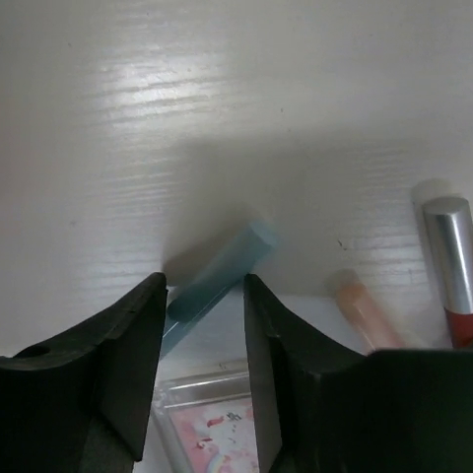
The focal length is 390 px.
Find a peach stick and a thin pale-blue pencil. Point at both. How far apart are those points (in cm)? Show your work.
Peach stick: at (360, 304), depth ≈ 14.8 cm
Thin pale-blue pencil: at (225, 266), depth ≈ 14.4 cm
Gap in the image plane ≈ 5.4 cm
Depth gap = 14.8 - 14.4 = 0.4 cm
Distance = sqrt(gap in the image plane^2 + depth gap^2) = sqrt(5.4^2 + 0.4^2) = 5.4 cm
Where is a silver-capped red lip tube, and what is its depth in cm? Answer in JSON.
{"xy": [454, 261], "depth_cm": 13.0}
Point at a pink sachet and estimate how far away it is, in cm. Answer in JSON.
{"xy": [215, 419], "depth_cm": 17.3}
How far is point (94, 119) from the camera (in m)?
0.131
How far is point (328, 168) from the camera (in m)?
0.131
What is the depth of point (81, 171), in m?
0.139
